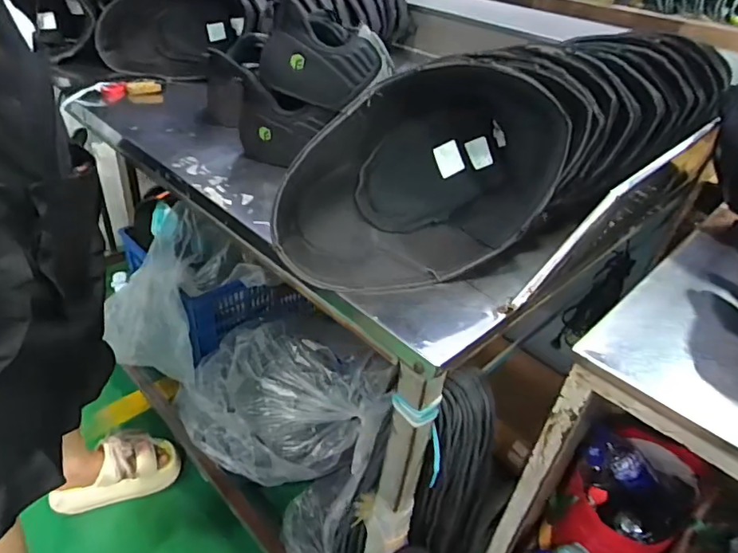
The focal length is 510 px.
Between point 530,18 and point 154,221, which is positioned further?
point 154,221

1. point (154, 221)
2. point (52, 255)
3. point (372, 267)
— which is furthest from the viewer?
point (154, 221)

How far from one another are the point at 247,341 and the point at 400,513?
0.76 metres

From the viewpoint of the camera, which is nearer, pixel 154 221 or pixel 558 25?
pixel 558 25

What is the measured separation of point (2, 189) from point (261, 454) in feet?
2.49

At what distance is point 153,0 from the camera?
3.054 feet

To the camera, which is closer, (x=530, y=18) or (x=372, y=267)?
(x=372, y=267)

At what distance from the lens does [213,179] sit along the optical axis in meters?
0.63

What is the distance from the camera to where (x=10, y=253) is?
0.52 metres

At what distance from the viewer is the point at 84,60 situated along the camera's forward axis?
3.167ft

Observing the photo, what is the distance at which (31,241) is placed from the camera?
21.59 inches

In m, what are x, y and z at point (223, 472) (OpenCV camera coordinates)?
(-0.317, 0.429, 1.118)

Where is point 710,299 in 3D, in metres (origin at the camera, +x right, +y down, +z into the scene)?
(0.376, 0.025, 0.566)

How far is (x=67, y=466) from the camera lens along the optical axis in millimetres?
1049

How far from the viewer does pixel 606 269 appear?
81.1cm

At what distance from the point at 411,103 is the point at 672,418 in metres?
0.36

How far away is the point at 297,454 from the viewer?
1091mm

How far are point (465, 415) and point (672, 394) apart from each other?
0.621 feet

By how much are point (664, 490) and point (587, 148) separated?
0.76 metres

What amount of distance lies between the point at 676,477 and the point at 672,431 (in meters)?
0.67

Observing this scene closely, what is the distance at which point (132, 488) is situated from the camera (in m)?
1.11

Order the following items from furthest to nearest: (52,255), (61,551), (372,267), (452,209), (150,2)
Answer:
(61,551), (150,2), (52,255), (452,209), (372,267)

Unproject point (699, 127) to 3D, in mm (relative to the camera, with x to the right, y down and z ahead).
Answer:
(389, -175, 605)
